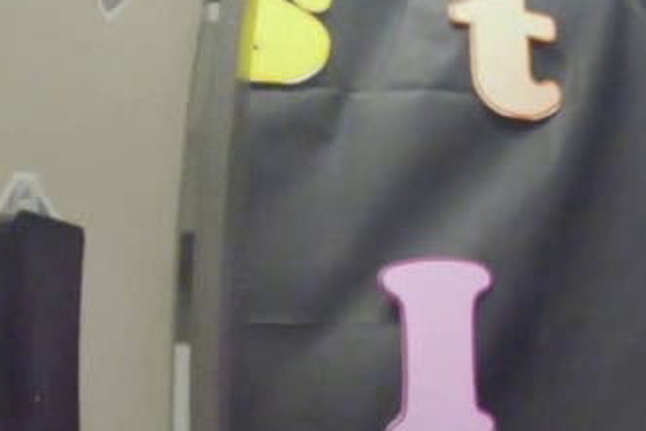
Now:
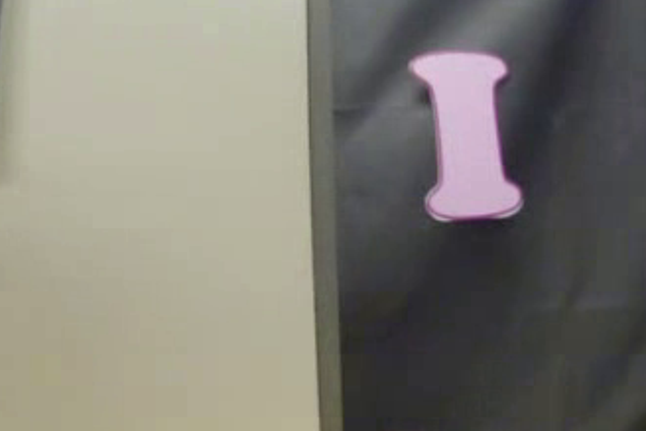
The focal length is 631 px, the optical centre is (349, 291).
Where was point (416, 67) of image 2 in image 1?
[388, 277]
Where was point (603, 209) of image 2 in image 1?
[585, 427]
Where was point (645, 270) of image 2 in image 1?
out of view
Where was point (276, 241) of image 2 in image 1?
out of view
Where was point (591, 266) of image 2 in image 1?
out of view
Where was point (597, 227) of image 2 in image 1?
out of view
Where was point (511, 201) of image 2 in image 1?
out of view
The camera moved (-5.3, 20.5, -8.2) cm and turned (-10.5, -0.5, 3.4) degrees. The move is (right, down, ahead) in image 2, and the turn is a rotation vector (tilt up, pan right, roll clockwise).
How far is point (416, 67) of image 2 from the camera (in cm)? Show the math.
Match in image 1: (388, 277)
Lens distortion: too large to triangulate
Depth: about 90.6 cm
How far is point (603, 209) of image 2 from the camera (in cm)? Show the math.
Match in image 1: (585, 427)
Lens distortion: too large to triangulate
Depth: about 100.6 cm
